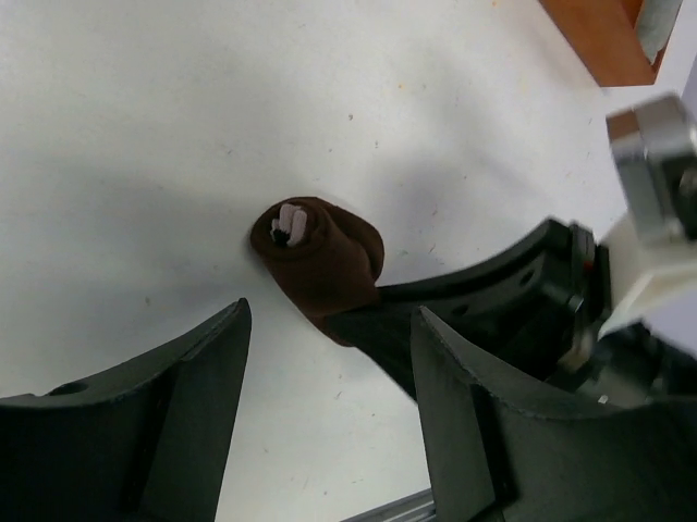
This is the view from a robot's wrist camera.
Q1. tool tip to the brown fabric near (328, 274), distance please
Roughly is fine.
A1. 6 centimetres

